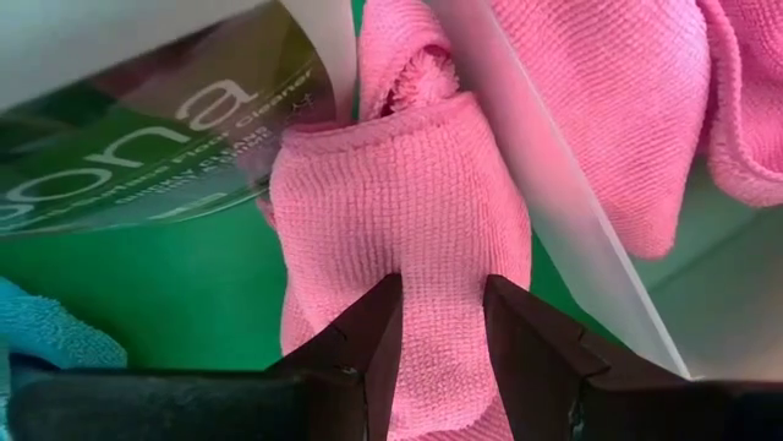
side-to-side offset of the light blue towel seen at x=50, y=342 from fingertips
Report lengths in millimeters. 128 millimeters left
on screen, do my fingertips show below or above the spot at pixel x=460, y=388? above
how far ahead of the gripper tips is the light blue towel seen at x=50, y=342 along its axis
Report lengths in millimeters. 16 millimeters
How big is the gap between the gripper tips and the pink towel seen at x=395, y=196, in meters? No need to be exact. 0.03 meters
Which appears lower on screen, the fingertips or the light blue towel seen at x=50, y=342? the light blue towel seen at x=50, y=342
